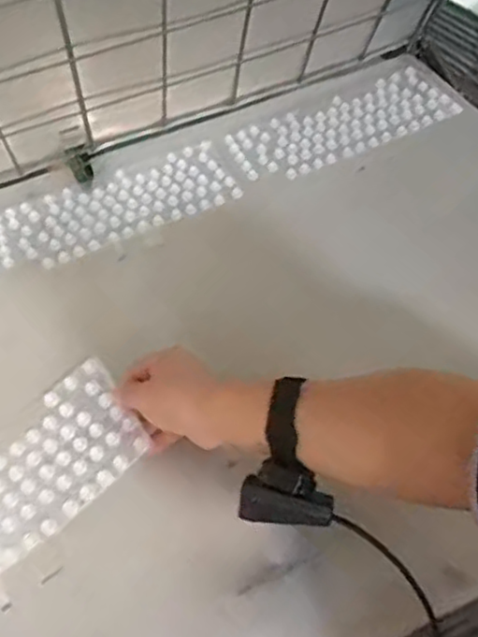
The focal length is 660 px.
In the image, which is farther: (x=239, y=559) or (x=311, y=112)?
(x=311, y=112)

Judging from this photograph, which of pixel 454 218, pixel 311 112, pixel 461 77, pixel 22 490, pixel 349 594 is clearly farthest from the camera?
pixel 461 77

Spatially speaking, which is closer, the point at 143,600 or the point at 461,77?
the point at 143,600

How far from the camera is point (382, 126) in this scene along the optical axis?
81.3cm

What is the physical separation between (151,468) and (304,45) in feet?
1.740

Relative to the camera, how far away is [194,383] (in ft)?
1.881

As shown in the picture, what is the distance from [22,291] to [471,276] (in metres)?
0.494

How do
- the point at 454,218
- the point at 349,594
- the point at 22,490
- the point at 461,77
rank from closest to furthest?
1. the point at 349,594
2. the point at 22,490
3. the point at 454,218
4. the point at 461,77

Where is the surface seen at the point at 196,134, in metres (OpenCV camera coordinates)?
(-0.056, -0.244, 0.845)

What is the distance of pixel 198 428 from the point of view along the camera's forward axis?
1.807ft

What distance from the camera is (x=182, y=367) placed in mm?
587

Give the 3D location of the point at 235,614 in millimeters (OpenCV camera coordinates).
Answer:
(-4, 226, 548)

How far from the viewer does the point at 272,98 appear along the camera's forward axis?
0.860 metres

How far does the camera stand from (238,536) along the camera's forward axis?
0.570 m

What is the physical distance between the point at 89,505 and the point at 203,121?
19.80 inches

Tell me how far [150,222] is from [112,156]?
12.8 centimetres

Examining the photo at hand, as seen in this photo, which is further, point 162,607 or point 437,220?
point 437,220

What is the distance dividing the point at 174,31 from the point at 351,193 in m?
0.279

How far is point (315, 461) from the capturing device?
1.631 feet

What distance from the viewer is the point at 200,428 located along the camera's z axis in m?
0.550

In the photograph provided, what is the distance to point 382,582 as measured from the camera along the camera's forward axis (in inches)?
21.31

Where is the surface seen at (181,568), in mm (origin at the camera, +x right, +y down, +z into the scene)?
(-48, 198, 563)

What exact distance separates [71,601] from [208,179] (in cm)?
47.9
